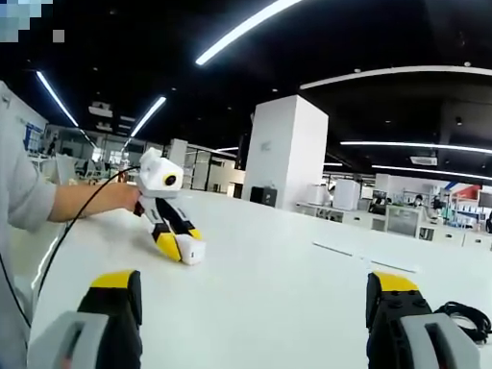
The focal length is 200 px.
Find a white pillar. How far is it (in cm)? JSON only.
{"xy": [285, 159], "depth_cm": 325.9}
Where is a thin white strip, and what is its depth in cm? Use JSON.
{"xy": [394, 168], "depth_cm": 521.7}
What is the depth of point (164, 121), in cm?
535.0
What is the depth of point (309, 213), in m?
3.090
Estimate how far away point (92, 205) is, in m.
0.341
